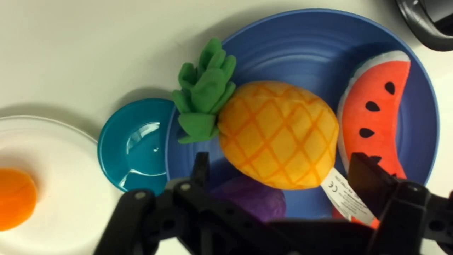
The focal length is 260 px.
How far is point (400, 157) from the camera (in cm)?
27.0
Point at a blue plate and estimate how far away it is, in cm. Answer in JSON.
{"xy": [301, 45], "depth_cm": 22.3}
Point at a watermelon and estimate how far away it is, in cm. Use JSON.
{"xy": [375, 106], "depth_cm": 20.7}
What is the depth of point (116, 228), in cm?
9.0
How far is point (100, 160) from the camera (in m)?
0.229
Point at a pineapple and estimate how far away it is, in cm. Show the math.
Position in the image: (279, 135)
Opposite edges: (179, 79), (332, 166)
Size in pixels = √((332 - 179)² + (166 - 79)²) = 176 px
Actual size ≈ 12.8 cm
Depth = focal length · actual size / size in pixels = 260 · 12.8 / 176 = 18.9 cm
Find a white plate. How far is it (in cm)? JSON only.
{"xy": [70, 198], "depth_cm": 26.3}
